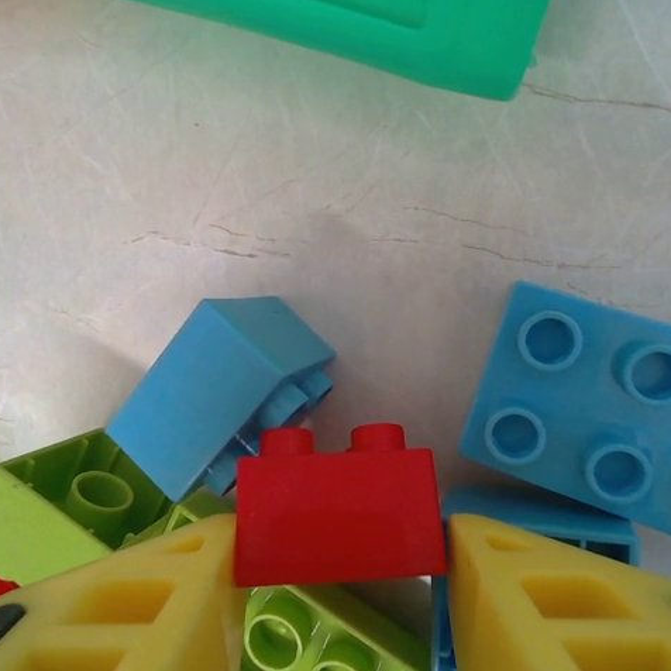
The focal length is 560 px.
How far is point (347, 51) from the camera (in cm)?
8.7
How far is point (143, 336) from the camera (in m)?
0.13
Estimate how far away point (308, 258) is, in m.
0.12
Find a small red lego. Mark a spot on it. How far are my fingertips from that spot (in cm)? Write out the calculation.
Where the fingertips would meet: at (346, 544), depth ≈ 9.3 cm
Small red lego: at (339, 519), depth ≈ 8.1 cm
Ahead = object depth − fingertip depth = 8.1 − 9.3 = -1.2 cm
Right of the fingertips ≈ -0.1 cm
Down from the fingertips ≈ -0.8 cm
Distance = √(ahead² + right² + down²) = √((-1.2)² + (-0.1)² + (-0.8)²) = 1.4 cm
